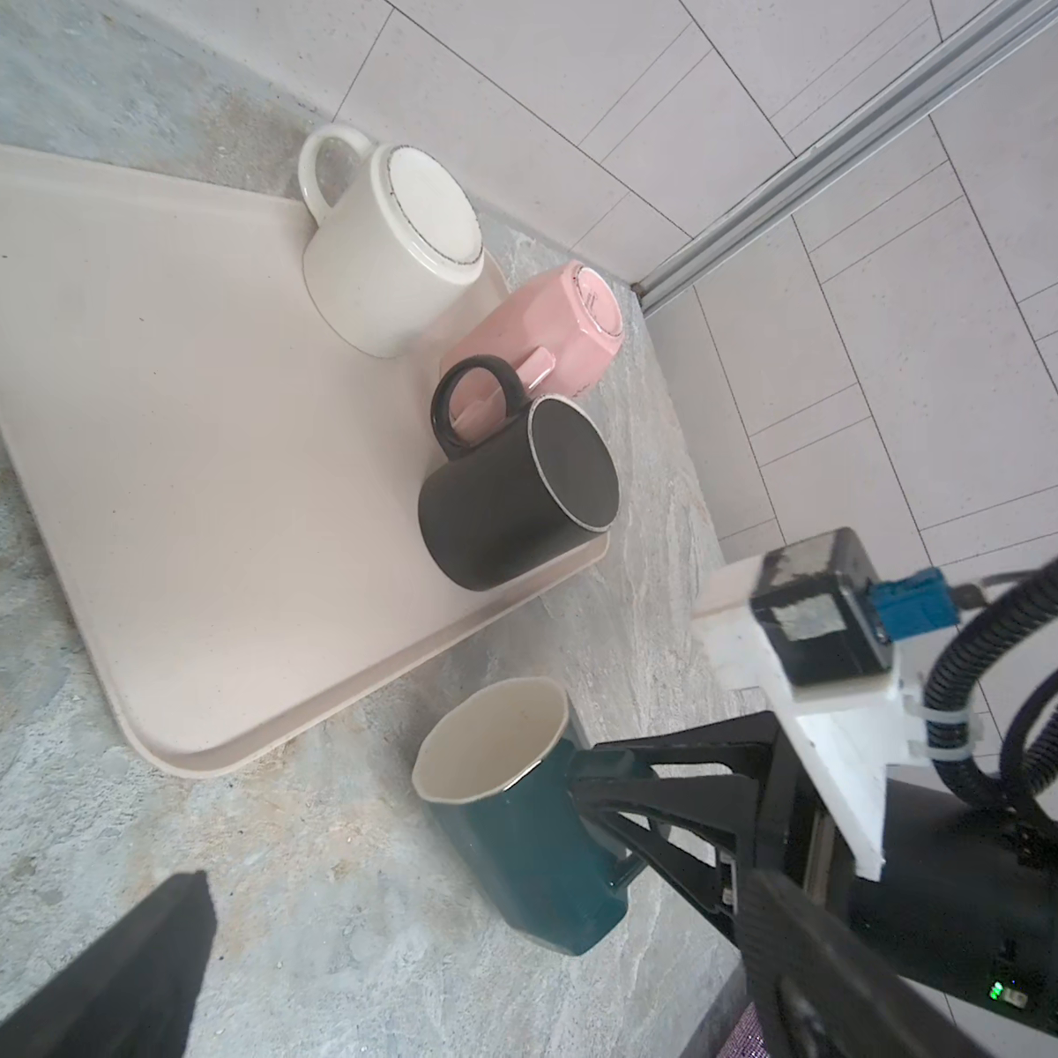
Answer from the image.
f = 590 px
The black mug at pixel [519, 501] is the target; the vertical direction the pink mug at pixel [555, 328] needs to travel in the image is down.
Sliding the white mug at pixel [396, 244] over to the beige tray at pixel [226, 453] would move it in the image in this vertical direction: down.
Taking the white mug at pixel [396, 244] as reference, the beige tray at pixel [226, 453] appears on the left side in the photo.
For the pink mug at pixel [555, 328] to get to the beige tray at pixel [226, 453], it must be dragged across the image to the left.
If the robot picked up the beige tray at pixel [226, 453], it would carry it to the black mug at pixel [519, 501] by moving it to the right in the frame.
